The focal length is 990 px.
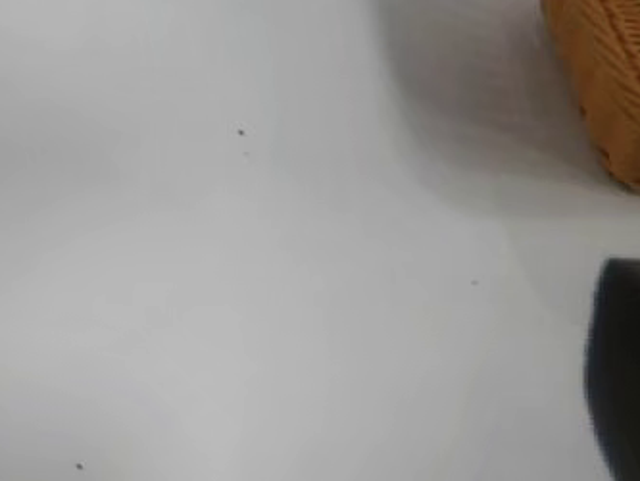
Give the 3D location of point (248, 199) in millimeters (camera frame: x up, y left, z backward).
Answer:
(18, 31, -430)

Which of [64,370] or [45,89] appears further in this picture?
[45,89]

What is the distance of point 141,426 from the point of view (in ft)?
1.194

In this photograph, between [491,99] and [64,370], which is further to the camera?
[491,99]

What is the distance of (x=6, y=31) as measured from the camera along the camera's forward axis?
470 mm

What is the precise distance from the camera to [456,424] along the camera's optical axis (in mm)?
381

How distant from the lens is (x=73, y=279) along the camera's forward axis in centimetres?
39.4

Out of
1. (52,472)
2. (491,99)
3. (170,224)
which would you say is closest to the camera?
(52,472)

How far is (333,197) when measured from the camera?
0.436m

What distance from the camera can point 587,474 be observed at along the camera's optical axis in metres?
0.377

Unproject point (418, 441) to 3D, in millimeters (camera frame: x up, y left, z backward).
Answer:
(-72, -35, -375)

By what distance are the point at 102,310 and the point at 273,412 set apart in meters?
0.077

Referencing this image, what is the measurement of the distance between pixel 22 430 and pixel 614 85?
26.4 centimetres

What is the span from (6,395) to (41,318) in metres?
0.033

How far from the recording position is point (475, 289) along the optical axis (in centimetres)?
41.8

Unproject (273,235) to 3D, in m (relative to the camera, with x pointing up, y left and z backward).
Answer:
(0.002, 0.020, -0.420)

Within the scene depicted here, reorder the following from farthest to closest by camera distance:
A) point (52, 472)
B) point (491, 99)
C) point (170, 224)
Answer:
point (491, 99), point (170, 224), point (52, 472)

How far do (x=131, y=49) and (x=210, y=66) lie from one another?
0.040m

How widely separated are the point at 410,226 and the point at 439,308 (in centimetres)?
4.2

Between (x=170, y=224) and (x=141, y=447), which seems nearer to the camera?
(x=141, y=447)

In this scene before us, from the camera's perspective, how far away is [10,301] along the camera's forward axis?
0.386 meters

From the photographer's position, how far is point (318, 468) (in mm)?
364

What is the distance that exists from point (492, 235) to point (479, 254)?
1.3 cm
